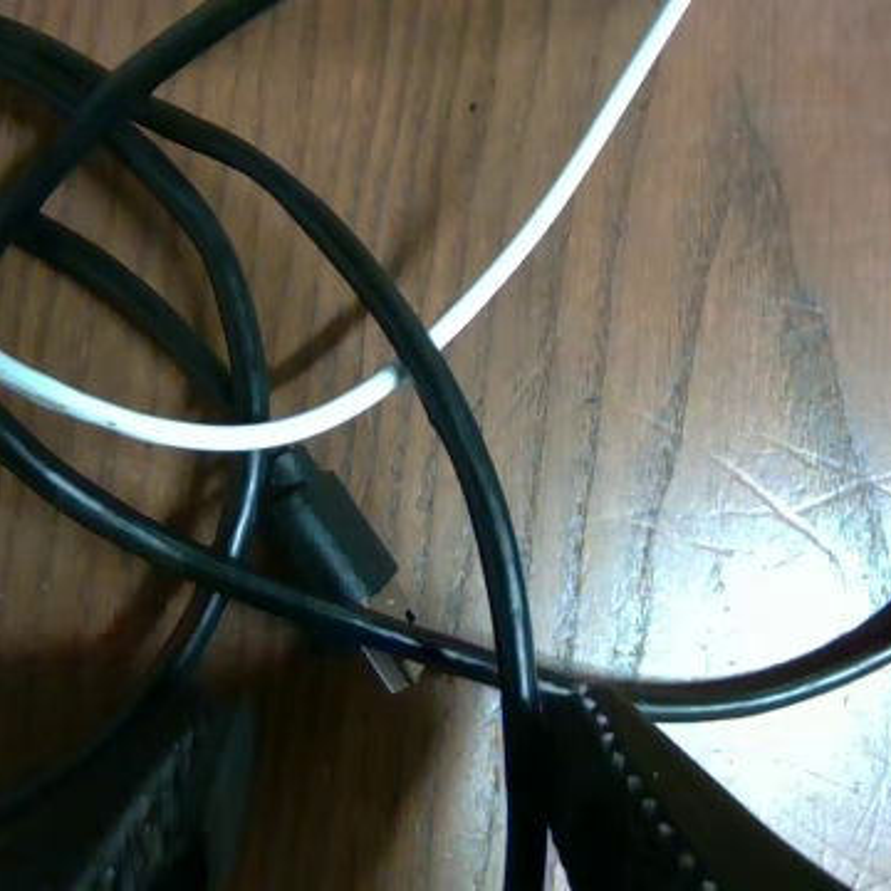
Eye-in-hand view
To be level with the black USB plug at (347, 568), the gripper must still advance 1.9 centimeters.
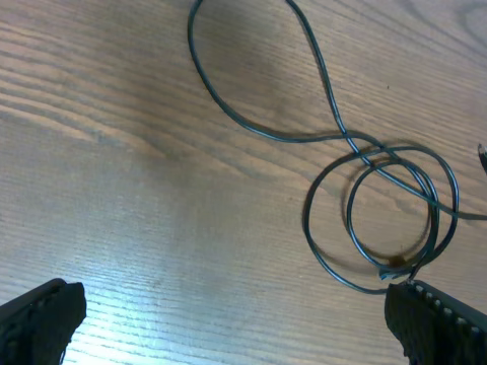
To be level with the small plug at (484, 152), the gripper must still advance 28.7 centimeters.
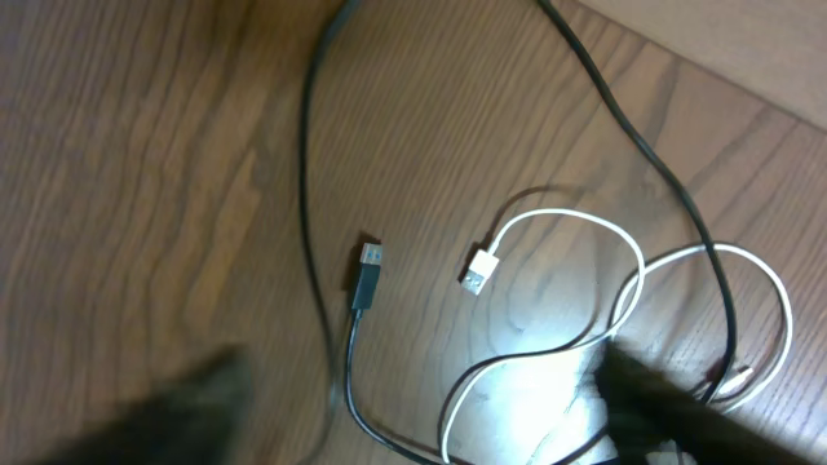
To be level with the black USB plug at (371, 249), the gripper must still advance 15.0 centimeters.
